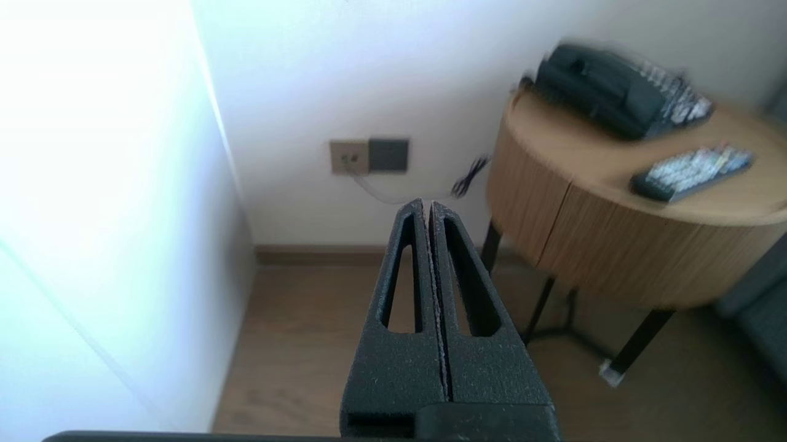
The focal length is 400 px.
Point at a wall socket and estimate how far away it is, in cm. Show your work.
Location: (348, 149)
Edges: (331, 157), (369, 157)
Size in the image = 369 - 331 = 38 px
Actual size ≈ 8.9 cm
Distance = focal length · actual size / size in the image = 400 · 8.9 / 38 = 93.7 cm
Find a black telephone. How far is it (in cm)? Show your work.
Location: (640, 100)
Edges: (542, 61), (695, 124)
Size in the image = √((695 - 542)² + (124 - 61)²) = 165 px
Actual size ≈ 23.8 cm
Distance = focal length · actual size / size in the image = 400 · 23.8 / 165 = 57.7 cm
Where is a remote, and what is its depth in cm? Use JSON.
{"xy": [695, 169], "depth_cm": 47.6}
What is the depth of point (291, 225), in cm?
108.9
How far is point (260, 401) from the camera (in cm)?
88.2
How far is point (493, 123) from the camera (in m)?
0.873
